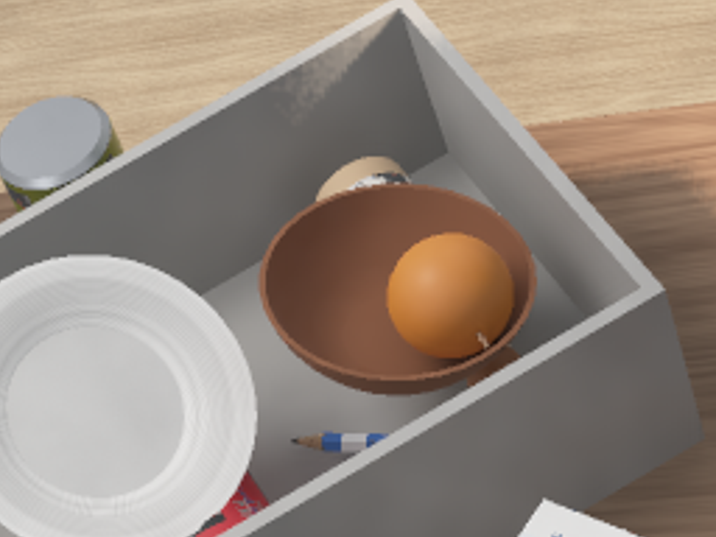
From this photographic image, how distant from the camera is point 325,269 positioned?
149.0cm

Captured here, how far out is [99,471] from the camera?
142.4cm

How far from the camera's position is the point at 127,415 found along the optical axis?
4.720ft

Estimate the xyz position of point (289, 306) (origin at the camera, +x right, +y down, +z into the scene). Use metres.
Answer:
(-0.034, 0.019, 1.465)

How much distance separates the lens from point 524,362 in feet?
4.513

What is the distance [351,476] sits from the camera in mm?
1360

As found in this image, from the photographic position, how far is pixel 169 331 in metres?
1.455

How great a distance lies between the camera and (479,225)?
58.42 inches

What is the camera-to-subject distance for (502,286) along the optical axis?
4.683 ft

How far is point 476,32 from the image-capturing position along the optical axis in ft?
8.566
